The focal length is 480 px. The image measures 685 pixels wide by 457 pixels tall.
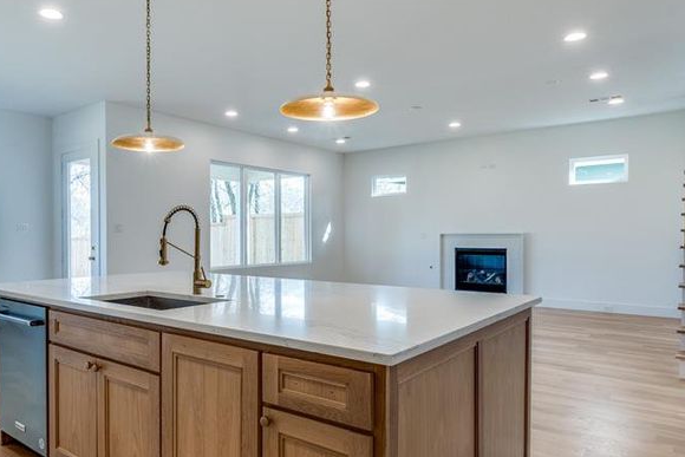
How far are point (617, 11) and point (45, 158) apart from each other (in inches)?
256

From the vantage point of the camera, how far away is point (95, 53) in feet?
13.2

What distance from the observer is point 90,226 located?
5.72 meters

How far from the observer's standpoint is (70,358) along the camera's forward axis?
2048mm

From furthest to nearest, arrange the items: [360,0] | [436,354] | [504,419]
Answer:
1. [360,0]
2. [504,419]
3. [436,354]

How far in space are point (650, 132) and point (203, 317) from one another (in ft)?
24.8

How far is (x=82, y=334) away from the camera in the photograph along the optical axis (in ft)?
6.55

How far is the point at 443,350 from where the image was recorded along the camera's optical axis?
5.13ft

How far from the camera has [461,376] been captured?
5.56 ft

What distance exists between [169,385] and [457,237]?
7.49 meters

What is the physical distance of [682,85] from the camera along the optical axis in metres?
5.96

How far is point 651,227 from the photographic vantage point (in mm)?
7380

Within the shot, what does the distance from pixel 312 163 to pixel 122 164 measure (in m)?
4.07

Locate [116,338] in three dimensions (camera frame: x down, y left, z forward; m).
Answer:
(0.45, 0.94, 1.86)

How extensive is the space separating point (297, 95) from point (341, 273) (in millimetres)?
4962

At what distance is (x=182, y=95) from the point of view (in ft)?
17.7

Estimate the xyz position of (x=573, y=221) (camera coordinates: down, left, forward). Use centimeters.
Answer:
(-9, -340, 789)

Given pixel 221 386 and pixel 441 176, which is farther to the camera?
pixel 441 176

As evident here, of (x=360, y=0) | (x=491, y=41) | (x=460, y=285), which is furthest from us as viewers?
(x=460, y=285)

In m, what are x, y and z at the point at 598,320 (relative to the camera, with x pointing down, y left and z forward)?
(1.24, -3.32, 6.95)

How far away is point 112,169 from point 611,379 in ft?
17.9

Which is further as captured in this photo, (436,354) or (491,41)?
(491,41)

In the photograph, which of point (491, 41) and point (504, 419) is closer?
point (504, 419)
